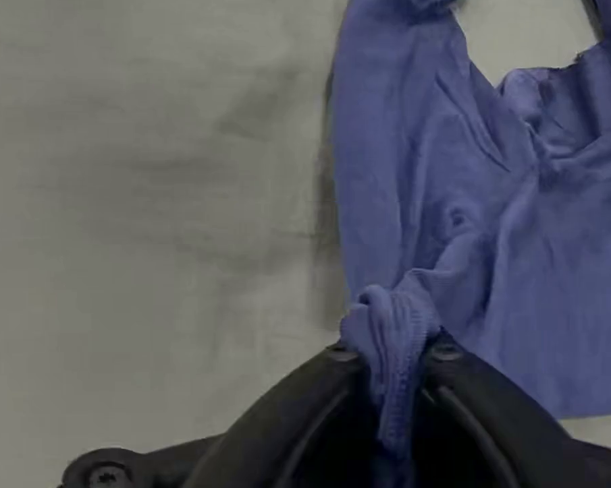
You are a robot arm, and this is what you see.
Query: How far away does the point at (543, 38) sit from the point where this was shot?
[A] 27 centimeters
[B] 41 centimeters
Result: [A]
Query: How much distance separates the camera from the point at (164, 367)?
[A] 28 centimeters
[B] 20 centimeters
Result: [B]
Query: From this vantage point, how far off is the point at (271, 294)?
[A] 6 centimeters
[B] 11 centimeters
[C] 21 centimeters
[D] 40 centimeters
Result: [C]
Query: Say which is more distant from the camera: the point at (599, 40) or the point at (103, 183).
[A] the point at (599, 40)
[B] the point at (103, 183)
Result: [A]
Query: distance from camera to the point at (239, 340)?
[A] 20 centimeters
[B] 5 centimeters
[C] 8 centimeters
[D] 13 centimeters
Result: [A]
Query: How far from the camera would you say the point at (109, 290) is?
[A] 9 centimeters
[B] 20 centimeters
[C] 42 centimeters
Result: [B]
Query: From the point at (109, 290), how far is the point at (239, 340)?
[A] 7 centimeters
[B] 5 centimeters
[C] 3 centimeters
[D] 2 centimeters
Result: [A]
